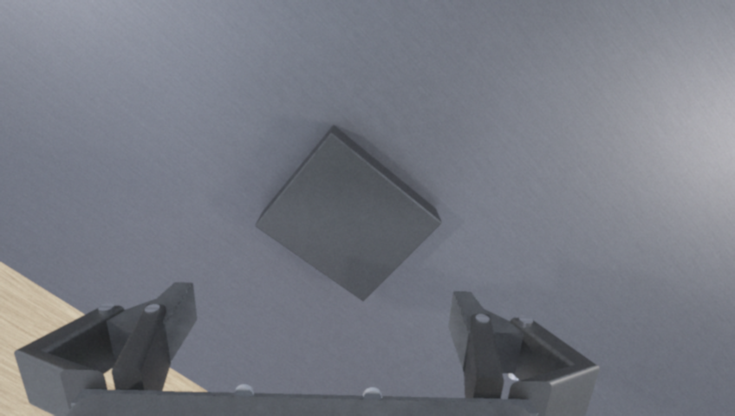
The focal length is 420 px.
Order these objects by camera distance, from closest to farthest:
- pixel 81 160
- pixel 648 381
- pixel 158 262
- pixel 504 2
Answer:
pixel 504 2
pixel 81 160
pixel 158 262
pixel 648 381

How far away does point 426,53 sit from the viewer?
0.737ft

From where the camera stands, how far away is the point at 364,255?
0.806ft

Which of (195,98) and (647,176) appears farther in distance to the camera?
(647,176)

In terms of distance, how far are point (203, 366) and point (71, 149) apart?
0.167 meters

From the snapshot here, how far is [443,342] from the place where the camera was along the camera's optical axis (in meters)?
0.299

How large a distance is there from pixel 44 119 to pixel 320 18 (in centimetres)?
16.2

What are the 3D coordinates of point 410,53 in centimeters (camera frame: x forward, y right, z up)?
(22.4, 2.3, 8.2)

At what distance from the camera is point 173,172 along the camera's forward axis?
0.812 feet

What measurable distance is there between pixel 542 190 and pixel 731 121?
0.360ft

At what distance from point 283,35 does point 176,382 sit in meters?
1.289

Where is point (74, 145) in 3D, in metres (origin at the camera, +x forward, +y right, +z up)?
(0.240, -0.166, 0.036)

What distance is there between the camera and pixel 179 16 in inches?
8.50

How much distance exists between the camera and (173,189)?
0.825 feet

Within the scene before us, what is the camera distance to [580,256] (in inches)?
10.79

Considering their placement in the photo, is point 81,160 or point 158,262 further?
point 158,262

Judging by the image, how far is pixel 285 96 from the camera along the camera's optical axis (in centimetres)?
23.2
